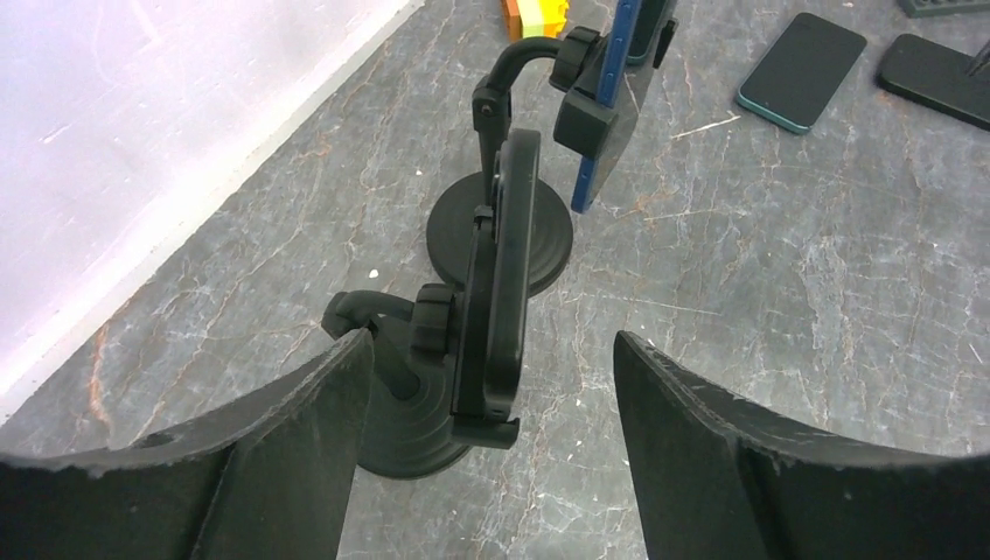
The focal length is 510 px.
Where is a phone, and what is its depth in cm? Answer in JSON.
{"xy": [795, 78], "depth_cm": 44.9}
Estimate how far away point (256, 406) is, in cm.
9.1
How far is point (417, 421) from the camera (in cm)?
33.0
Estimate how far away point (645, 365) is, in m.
0.117
